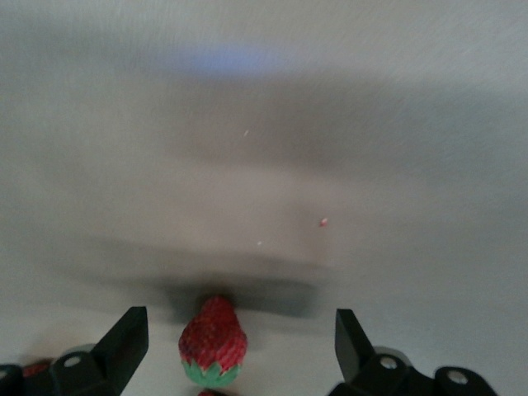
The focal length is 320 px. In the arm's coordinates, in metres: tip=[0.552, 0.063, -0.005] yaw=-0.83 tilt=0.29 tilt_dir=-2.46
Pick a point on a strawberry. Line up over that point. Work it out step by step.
Strawberry: at (213, 340)
Where the gripper would land: (245, 315)
Error right in the image: about -0.012 m
Error up in the image: about 0.006 m (measured parallel to the ground, though from here the point appears below the landing spot)
Image right, in the arm's axes = (cos(yaw), sin(yaw)) = (cos(-0.83), sin(-0.83)) = (0.675, -0.738)
Image up, in the arm's axes = (-sin(yaw), cos(yaw)) = (0.738, 0.675)
Move = error right * image right + error up * image up = -0.012 * (0.675, -0.738) + 0.006 * (0.738, 0.675) = (-0.004, 0.013) m
New position = tip + move = (0.552, 0.063) + (-0.004, 0.013) = (0.548, 0.076) m
Distance to move = sqrt((-0.004)^2 + 0.013^2) = 0.014 m
Lined up before moving (within 0.02 m)? 0.014 < 0.02, so yes
